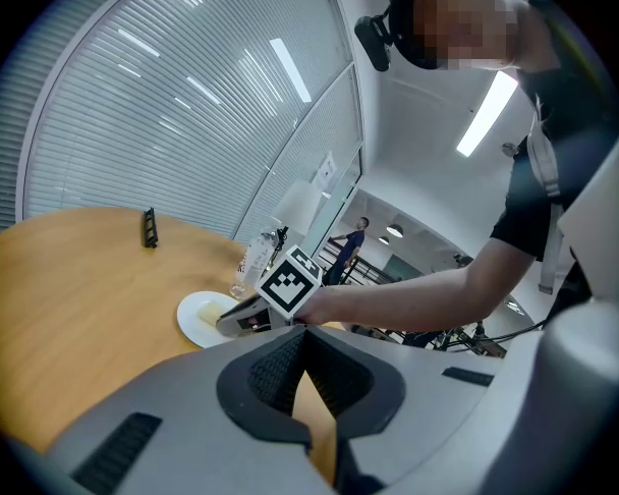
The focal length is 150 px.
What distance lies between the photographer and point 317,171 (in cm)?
136.0

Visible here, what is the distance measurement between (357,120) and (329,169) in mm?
708

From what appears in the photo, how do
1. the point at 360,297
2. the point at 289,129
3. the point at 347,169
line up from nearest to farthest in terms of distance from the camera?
the point at 360,297 < the point at 289,129 < the point at 347,169

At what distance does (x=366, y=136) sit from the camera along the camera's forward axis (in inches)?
66.75

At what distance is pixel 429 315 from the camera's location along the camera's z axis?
182 mm

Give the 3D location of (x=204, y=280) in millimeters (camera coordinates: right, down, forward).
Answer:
(-274, 86, 349)

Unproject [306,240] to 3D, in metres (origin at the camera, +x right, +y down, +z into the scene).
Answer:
(-0.038, -0.099, 2.301)

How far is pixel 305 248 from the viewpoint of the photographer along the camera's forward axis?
2.429 m

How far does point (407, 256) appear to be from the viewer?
3.795 metres

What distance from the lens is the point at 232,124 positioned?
558 mm

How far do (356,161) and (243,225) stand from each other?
2.059 m

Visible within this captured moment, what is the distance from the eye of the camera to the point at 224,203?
0.779 m

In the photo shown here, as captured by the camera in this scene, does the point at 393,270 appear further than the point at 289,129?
Yes

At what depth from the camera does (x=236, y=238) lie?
0.986 meters

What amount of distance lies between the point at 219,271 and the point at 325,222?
7.276ft

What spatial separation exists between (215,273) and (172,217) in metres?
0.441

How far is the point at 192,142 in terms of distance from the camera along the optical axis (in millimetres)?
468

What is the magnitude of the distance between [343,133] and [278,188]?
965 mm

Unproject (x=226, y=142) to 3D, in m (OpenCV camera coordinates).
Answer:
(-0.387, -0.500, 0.590)

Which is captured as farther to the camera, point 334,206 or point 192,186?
point 334,206

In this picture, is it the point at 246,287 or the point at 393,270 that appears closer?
the point at 246,287

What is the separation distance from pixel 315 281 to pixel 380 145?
300.7cm

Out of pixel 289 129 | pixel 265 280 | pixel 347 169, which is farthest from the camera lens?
pixel 347 169
